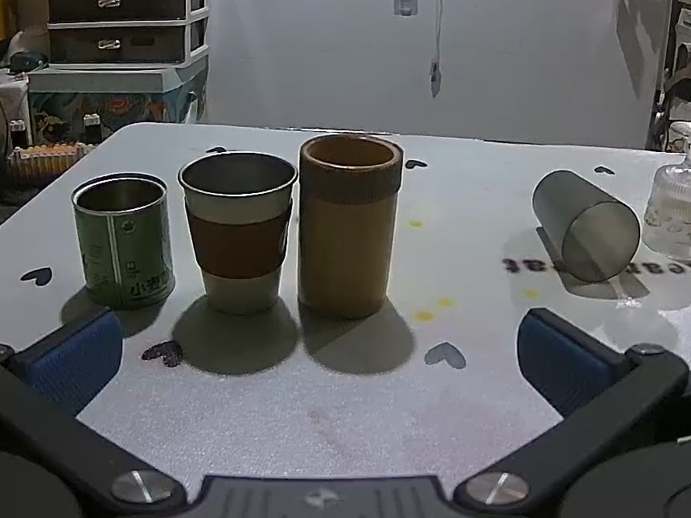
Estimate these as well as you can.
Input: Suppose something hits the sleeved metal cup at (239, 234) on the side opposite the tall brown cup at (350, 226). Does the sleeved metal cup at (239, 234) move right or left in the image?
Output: right
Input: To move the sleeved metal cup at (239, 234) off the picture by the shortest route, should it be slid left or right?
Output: left
